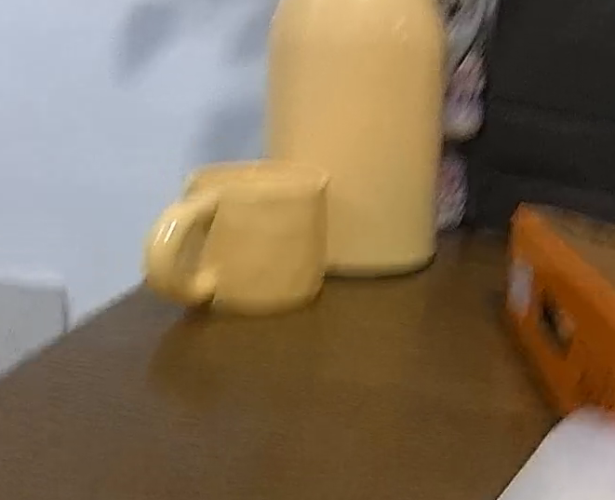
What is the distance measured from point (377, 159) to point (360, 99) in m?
0.046

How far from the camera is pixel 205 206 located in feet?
1.359

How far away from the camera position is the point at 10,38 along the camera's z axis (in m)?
0.882

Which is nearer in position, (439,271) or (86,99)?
(439,271)

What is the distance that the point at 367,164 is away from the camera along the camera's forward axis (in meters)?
0.496

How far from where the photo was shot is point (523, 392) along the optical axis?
33.8 centimetres

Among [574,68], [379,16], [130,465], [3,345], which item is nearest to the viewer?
[130,465]

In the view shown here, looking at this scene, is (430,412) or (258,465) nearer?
(258,465)

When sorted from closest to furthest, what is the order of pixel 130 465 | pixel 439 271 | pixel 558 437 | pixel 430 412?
pixel 558 437 → pixel 130 465 → pixel 430 412 → pixel 439 271

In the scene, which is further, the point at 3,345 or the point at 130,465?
the point at 3,345

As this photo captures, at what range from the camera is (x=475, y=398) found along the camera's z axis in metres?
0.331

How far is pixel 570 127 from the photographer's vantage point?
59.7 cm

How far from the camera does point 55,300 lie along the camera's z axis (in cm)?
95.9

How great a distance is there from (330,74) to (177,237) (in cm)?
17.3

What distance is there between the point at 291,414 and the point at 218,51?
592 mm

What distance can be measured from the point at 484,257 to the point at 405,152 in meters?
0.130

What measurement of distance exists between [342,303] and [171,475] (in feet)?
0.707

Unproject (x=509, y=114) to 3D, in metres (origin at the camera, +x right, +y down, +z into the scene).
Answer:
(0.183, -0.131, 0.615)

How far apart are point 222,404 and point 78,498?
0.092 m

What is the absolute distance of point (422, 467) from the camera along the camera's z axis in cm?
26.9

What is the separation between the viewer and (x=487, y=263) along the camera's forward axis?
559 mm

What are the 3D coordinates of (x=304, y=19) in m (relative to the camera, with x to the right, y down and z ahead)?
(-0.002, -0.170, 0.485)

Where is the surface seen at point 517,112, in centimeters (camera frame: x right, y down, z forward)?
(19.0, -13.3, 61.2)
